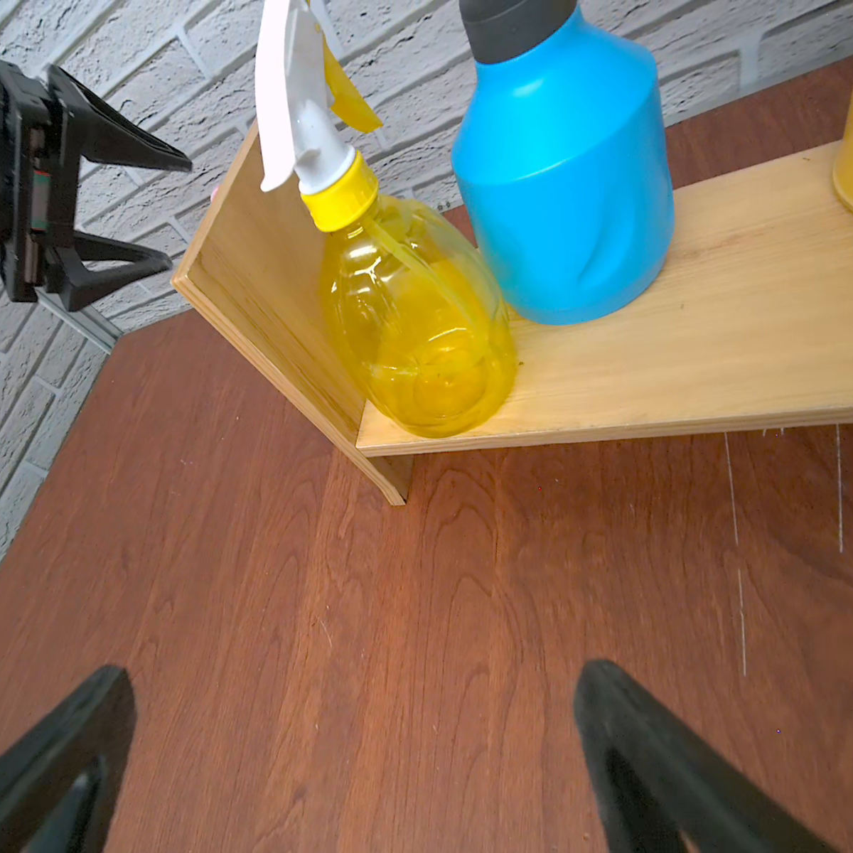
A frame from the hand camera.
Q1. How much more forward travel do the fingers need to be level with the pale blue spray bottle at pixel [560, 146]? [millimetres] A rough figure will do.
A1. 166 mm.

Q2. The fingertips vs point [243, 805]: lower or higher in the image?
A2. Higher.

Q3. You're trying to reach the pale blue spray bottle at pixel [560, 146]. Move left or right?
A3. Right.

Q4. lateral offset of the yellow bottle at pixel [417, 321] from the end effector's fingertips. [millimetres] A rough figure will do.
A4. 26 mm to the right.

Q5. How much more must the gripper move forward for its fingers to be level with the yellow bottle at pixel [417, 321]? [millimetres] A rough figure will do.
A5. 162 mm.

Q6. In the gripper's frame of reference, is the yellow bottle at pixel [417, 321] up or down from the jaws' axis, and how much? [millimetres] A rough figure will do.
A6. 24 mm up.

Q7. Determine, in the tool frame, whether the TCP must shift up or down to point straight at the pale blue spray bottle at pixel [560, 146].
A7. Up.

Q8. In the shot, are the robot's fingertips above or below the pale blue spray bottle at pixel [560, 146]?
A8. Below.

